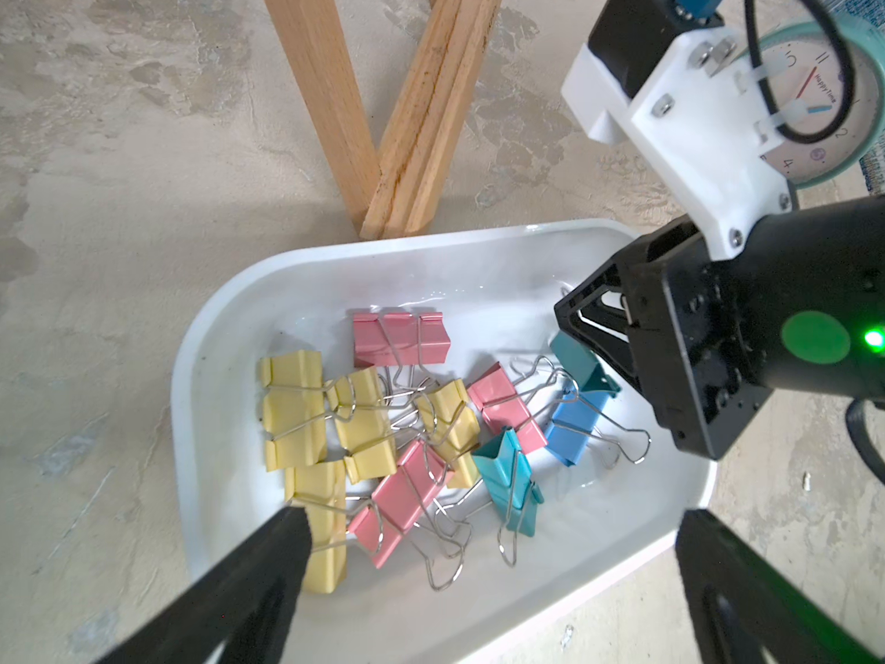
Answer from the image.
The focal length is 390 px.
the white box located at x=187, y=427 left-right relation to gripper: left
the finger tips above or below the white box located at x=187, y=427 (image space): below
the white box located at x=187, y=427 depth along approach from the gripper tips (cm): 3.5
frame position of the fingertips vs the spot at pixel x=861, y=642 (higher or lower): higher
